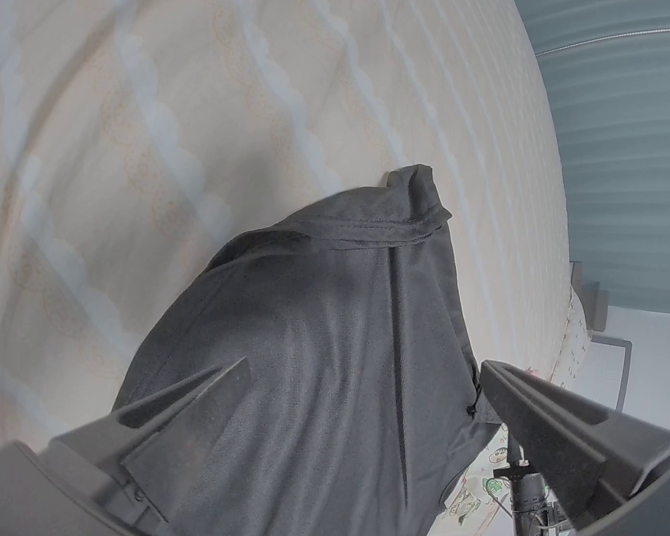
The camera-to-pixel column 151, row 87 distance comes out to 0.093 meters.
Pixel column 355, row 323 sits 0.183 meters from the camera.
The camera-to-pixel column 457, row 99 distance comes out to 0.240 meters.
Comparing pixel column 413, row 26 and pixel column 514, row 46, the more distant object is pixel column 514, row 46.
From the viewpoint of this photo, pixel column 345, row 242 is 0.169 meters away.
